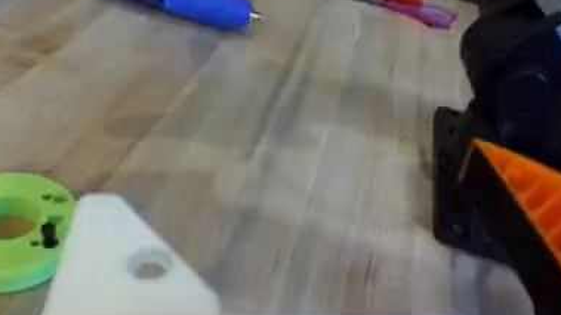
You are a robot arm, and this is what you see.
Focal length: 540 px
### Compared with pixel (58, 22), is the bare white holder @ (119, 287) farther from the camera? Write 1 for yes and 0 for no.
0

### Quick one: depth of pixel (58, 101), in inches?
Approximately 18.1in.

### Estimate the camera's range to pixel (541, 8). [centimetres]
Approximately 39.9cm.

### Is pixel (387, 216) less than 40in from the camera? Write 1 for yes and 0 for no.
1

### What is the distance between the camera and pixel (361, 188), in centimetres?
Approximately 46.5cm.

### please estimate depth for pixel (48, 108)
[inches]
Approximately 17.6in.

